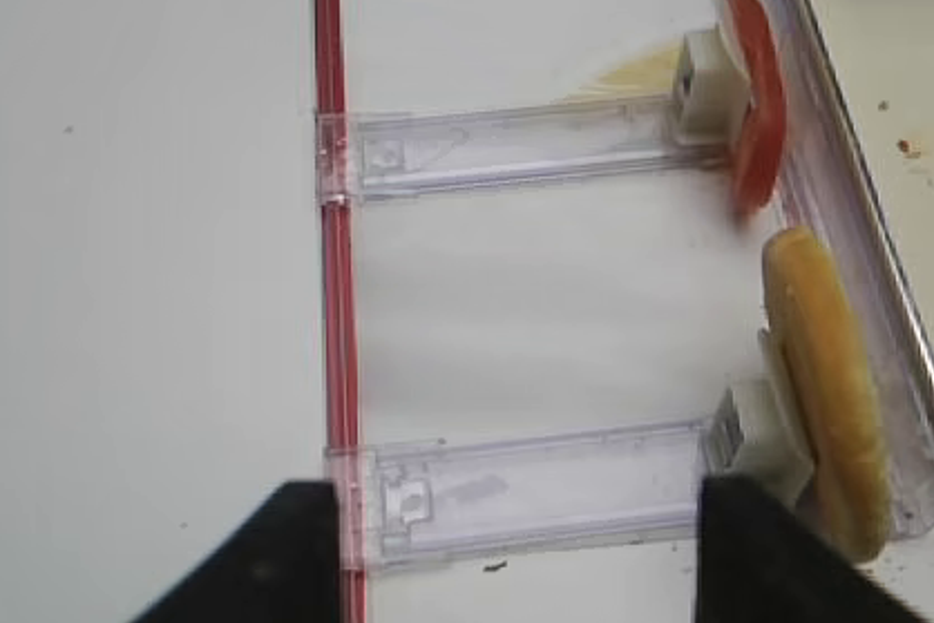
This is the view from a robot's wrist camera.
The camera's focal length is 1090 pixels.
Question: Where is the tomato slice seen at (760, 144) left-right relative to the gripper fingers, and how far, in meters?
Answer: 0.082 meters to the right, more or less.

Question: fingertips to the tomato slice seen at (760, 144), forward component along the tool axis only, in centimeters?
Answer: Approximately 24.6 centimeters.

